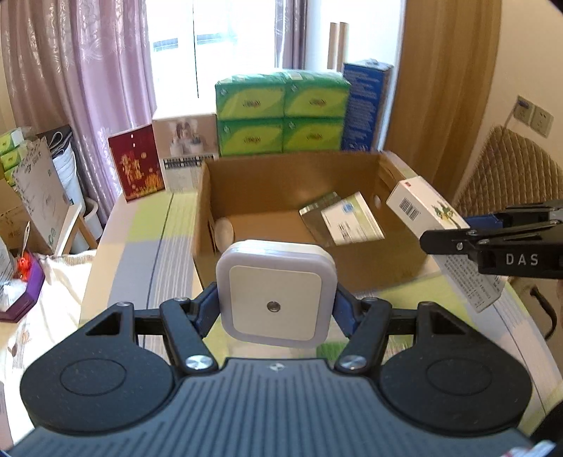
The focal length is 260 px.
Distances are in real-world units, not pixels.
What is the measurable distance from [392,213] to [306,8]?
4.087 ft

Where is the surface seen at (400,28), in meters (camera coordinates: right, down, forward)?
(0.342, -0.541, 0.513)

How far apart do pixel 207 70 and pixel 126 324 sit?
164.9 cm

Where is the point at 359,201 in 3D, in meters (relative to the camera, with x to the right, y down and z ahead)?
(0.129, -0.035, 0.397)

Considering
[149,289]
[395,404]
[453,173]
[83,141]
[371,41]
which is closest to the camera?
[395,404]

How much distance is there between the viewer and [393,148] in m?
0.770

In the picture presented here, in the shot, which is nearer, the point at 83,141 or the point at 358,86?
the point at 358,86

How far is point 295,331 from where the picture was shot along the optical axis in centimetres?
13.2

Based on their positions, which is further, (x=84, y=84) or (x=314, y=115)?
(x=84, y=84)

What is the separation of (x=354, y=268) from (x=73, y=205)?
1390 millimetres

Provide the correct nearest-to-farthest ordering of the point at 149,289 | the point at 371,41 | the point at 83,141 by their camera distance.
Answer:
the point at 149,289
the point at 371,41
the point at 83,141

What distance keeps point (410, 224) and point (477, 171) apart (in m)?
0.908

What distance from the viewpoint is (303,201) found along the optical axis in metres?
0.516

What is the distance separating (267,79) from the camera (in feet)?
1.434

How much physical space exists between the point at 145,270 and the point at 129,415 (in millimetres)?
421

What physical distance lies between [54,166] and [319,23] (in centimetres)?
143.9

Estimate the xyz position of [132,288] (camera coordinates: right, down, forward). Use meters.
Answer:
(-0.237, 0.107, 0.377)

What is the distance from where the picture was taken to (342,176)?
0.489 meters

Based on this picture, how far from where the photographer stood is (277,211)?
52.0 centimetres

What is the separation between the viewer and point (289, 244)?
133 millimetres

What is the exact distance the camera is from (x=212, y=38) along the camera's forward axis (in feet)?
4.041

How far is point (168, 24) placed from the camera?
1080 mm

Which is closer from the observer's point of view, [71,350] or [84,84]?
[71,350]
